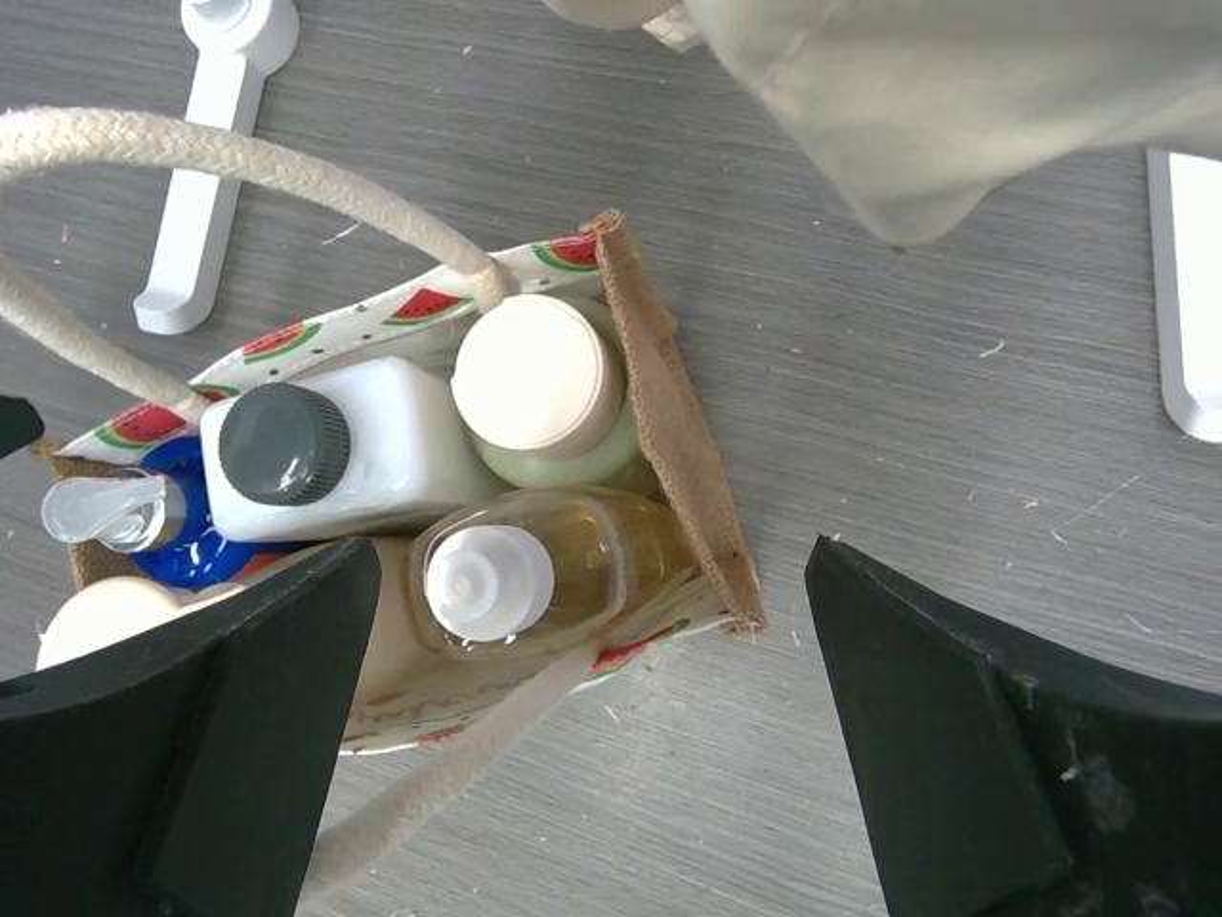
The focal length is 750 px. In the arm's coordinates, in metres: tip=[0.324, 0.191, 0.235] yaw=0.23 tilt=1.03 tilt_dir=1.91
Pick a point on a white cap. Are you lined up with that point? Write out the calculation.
White cap: at (489, 577)
Spot straight below the gripper: (645, 563)
Offset right in the image ≈ -0.035 m
Offset up in the image ≈ -0.003 m
Image right, in the arm's axes = (cos(yaw), sin(yaw)) = (cos(0.23), sin(0.23)) = (0.974, 0.228)
Image up, in the arm's axes = (-sin(yaw), cos(yaw)) = (-0.228, 0.974)
Move = offset right × image right + offset up × image up = -0.035 × (0.974, 0.228) + (-0.003) × (-0.228, 0.974) = (-0.033, -0.011) m
New position = tip + move = (0.324, 0.191) + (-0.033, -0.011) = (0.291, 0.180) m
Length of the move = √((-0.033)² + (-0.011)²) = 0.035 m
Lined up (within 0.02 m)? 0.035 ≥ 0.02, so no
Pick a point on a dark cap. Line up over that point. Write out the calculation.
Dark cap: at (287, 440)
Spot straight below the gripper: (645, 563)
Offset right in the image ≈ -0.096 m
Offset up in the image ≈ 0.035 m
Image right, in the arm's axes = (cos(yaw), sin(yaw)) = (cos(0.23), sin(0.23)) = (0.974, 0.228)
Image up, in the arm's axes = (-sin(yaw), cos(yaw)) = (-0.228, 0.974)
Move = offset right × image right + offset up × image up = -0.096 × (0.974, 0.228) + 0.035 × (-0.228, 0.974) = (-0.101, 0.012) m
New position = tip + move = (0.324, 0.191) + (-0.101, 0.012) = (0.223, 0.203) m
Length of the move = √((-0.101)² + 0.012²) = 0.102 m
Lined up to begin with (within 0.02 m)? 0.102 ≥ 0.02, so no
